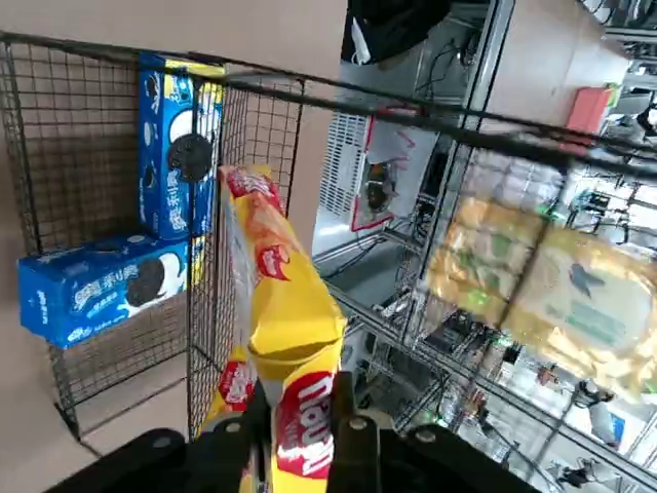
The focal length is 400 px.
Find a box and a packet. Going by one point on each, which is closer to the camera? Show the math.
Box: pixel (167, 139), depth ≈ 37.6 cm
Packet: pixel (585, 307), depth ≈ 16.3 cm
Compare the depths: 16.3 < 37.6
Closer to the camera: packet
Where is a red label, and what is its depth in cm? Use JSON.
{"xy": [236, 384], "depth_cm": 38.6}
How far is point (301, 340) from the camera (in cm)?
12.0
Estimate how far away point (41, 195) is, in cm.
36.9
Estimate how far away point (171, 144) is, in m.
0.381
